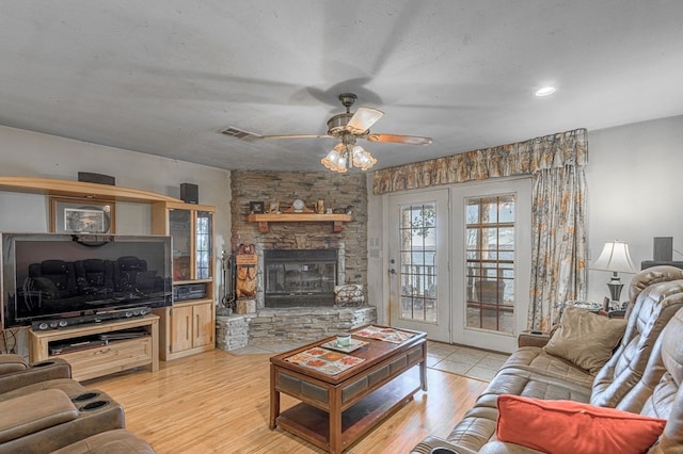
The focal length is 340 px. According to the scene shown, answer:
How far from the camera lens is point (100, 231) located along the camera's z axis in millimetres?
3775

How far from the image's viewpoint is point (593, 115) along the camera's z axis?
3029 millimetres

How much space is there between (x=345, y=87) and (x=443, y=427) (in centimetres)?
257

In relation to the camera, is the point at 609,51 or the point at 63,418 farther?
the point at 609,51

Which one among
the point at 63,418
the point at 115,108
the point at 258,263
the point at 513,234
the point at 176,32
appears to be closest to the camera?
the point at 63,418

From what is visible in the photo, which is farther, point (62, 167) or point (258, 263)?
point (258, 263)

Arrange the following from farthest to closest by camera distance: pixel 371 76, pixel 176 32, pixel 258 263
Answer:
pixel 258 263, pixel 371 76, pixel 176 32

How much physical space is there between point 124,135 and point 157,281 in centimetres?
161

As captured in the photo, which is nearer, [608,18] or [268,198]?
[608,18]

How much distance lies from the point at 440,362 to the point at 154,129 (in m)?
3.87

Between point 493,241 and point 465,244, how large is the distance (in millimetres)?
345

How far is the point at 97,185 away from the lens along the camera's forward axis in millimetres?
3439

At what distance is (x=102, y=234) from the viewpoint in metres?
3.48

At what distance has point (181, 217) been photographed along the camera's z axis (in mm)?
4215

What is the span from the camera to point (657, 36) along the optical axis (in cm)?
183

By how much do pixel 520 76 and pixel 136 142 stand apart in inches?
146

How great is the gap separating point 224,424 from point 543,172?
3894 millimetres

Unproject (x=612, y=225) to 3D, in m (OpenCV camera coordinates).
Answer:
(2.68, -0.02, 3.37)

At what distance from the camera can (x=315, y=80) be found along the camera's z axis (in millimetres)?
2295

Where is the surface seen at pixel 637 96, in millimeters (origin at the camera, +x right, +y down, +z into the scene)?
(2298, -1014, 2639)

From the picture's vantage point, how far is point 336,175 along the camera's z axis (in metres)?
5.28

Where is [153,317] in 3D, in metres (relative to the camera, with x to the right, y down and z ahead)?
(-2.04, 0.98, 3.68)

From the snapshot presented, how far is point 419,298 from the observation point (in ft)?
16.0
